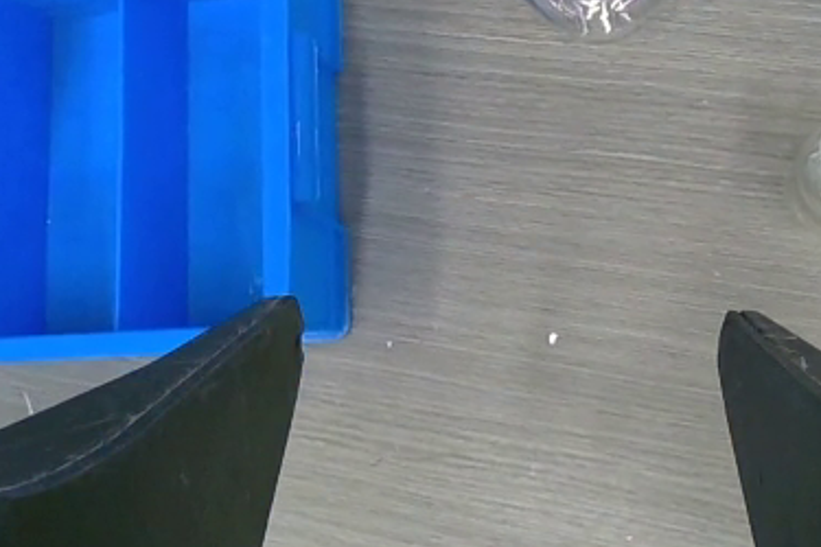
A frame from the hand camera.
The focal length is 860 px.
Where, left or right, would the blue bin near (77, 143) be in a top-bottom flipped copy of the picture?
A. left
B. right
A.
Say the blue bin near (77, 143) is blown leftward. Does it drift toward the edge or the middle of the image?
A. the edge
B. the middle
A.
